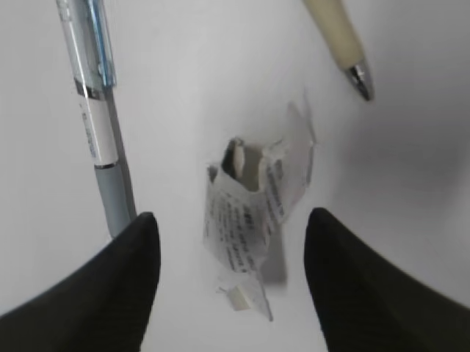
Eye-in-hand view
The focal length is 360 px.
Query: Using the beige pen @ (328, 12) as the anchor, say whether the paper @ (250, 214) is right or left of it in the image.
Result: left
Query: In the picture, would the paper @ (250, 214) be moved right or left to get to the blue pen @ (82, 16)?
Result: left
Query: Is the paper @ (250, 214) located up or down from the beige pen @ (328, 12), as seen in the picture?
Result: down
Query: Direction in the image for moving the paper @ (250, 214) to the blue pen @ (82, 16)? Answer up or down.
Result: up
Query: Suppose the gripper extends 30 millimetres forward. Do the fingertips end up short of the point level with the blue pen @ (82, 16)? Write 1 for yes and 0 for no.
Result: 1
